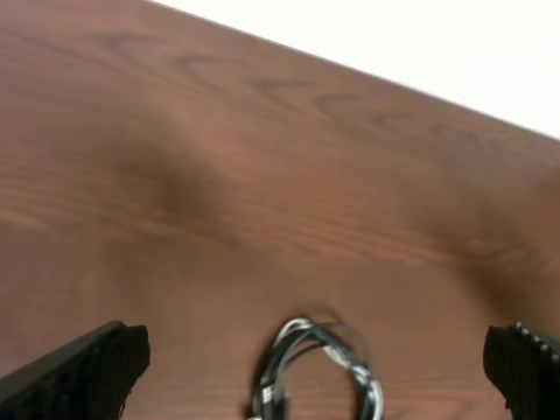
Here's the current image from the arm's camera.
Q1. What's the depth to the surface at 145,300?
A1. 37.0 cm.

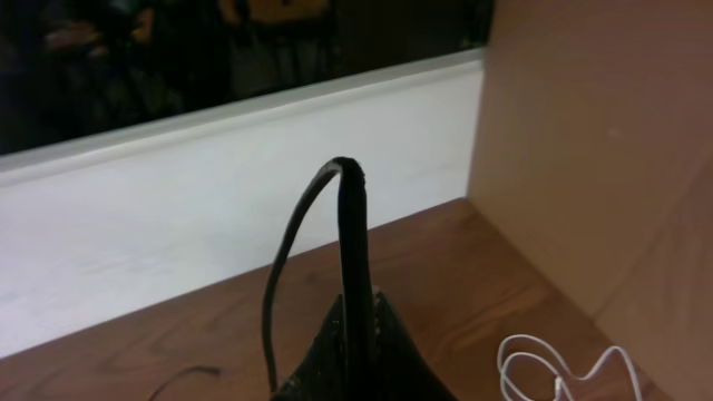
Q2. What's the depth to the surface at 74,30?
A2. 50.0 cm.

